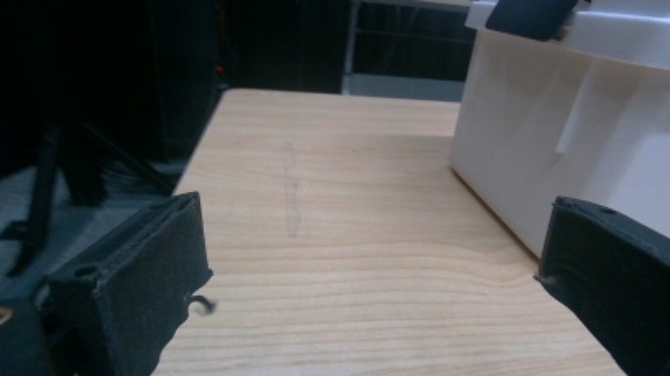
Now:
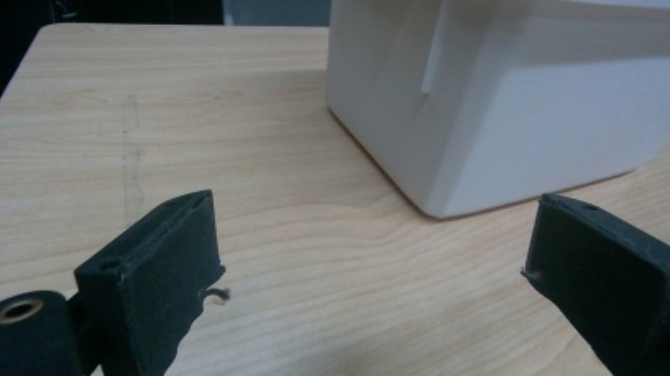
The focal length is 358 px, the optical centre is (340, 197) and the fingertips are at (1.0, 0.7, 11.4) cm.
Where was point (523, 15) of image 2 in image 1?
[666, 90]
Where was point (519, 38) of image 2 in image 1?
[662, 108]
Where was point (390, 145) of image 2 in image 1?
[515, 200]
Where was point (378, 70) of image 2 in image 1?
[510, 134]
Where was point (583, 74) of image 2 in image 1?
out of view
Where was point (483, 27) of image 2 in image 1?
[625, 99]
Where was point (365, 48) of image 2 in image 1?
[497, 115]
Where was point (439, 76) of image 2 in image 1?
[575, 139]
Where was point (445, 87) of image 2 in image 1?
[582, 149]
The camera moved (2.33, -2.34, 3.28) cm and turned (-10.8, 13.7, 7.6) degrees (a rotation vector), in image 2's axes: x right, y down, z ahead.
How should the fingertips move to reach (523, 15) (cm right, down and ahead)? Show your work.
Same point in image 1: (666, 90)
Lens distortion: small
Without the rotation = (666, 90) rotated by (10.8, -13.7, -7.6) degrees = (535, 1)
Shift in y = 1 - 15 = -14 px
Pixels from centre = 1 - 197 = -196 px
Depth = (focal length * move down - pixels from centre * move ahead) / shift = (358 * (-2.34) - (-196) * 3.28) / (-14) = (-837.72 - (-642.88)) / (-14) = -194.84 / (-14) = 13.9 cm
Right of the camera ≈ 7.2 cm
Down from the camera ≈ -7.2 cm
Offset = (right, down, depth) - fingertips = (7.2, -7.2, 13.9) - (1.0, 0.7, 11.4) = (6.2, -7.9, 2.5) cm
Would the fingertips close on that exact spot? no
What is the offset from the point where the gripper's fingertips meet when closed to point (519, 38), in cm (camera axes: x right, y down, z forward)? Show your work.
Same point in image 1: (662, 108)
Lens distortion: small
Without the rotation = (662, 108) rotated by (10.8, -13.7, -7.6) degrees = (532, 19)
Shift in y = 19 - 38 = -19 px
Pixels from centre = 19 - 197 = -178 px
Depth = (focal length * move down - pixels from centre * move ahead) / shift = (358 * (-2.34) - (-178) * 3.28) / (-19) = (-837.72 - (-583.84)) / (-19) = -253.88 / (-19) = 13.4 cm
Right of the camera = (x - centre x) * depth / focal length = (519 - 340) * 13.4 / 358 = 6.7 cm
Down from the camera = (y - centre y) * depth / focal length = (38 - 197) * 13.4 / 358 = -6.0 cm
Offset = (right, down, depth) - fingertips = (6.7, -6.0, 13.4) - (1.0, 0.7, 11.4) = (5.7, -6.7, 2.0) cm
Would the fingertips close on that exact spot? no
